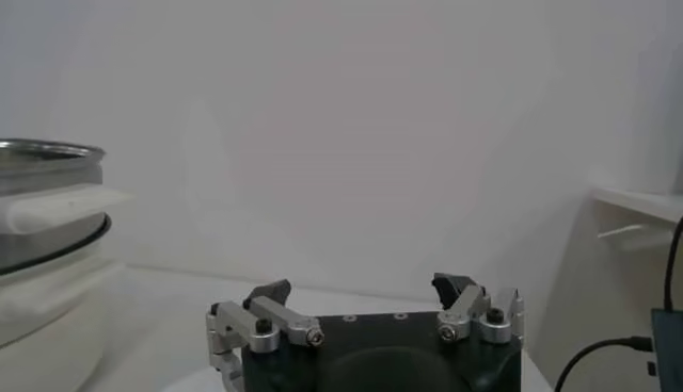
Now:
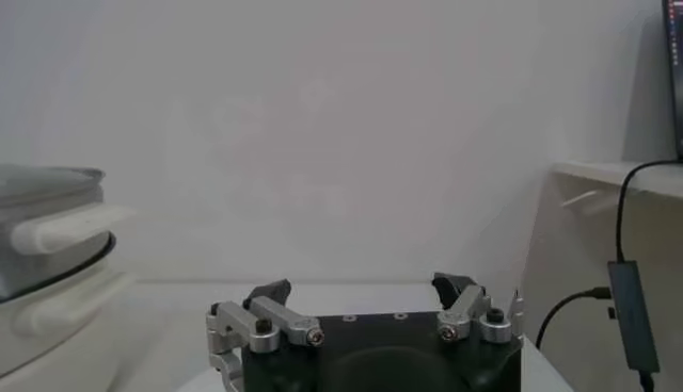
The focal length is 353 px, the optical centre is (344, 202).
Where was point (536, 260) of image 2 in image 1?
[562, 293]
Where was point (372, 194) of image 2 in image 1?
[390, 203]
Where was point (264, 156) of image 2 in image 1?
[280, 151]
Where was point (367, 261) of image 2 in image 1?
[377, 273]
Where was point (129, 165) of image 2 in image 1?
[143, 148]
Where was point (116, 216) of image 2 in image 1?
[106, 200]
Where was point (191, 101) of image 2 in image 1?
[211, 88]
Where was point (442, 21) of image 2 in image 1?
[484, 24]
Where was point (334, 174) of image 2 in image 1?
[351, 177]
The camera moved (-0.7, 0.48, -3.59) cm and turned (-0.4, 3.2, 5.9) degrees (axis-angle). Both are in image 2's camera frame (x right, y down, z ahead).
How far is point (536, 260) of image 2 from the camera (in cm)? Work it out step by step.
In image 1: (562, 293)
Lens distortion: small
With the camera's turn undone = (562, 293) rotated by (0.4, -3.2, -5.9) degrees = (543, 266)
Shift in x = 543 - 536 = 7 px, too small to triangulate
Depth ~ 60.6 cm
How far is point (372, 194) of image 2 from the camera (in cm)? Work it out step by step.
In image 1: (390, 203)
Lens distortion: small
With the camera's turn undone = (390, 203) rotated by (0.4, -3.2, -5.9) degrees = (370, 197)
Shift in y = 197 - 194 = 3 px, too small to triangulate
Depth ~ 59.9 cm
